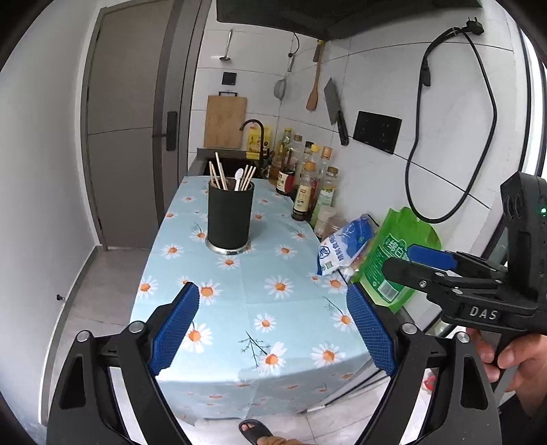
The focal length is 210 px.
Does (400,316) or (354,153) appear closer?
(400,316)

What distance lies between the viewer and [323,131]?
0.732m

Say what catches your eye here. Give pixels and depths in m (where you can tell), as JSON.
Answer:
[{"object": "daisy tablecloth", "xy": [274, 308], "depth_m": 0.397}, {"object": "white spoon", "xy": [238, 178]}, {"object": "black holder", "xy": [231, 219], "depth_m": 0.472}]

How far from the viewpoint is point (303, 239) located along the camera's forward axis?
625 mm

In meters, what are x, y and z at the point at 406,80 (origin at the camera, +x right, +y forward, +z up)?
(0.305, 0.325, 0.342)

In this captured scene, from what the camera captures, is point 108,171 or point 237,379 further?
point 108,171

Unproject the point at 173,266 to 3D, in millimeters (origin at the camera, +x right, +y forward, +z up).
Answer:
(-233, 442, -86)

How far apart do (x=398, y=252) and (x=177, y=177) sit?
58.42 inches

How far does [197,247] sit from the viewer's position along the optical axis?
51.6cm

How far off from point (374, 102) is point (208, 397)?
77.7 cm

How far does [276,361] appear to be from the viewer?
0.297m

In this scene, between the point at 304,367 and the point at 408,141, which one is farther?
the point at 408,141

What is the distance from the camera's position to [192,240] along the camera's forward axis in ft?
1.759

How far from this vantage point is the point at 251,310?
0.383 m

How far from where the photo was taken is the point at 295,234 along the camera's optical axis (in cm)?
64.4

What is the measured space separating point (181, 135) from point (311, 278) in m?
1.307

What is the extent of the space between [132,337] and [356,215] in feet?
1.918

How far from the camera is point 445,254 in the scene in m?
0.166
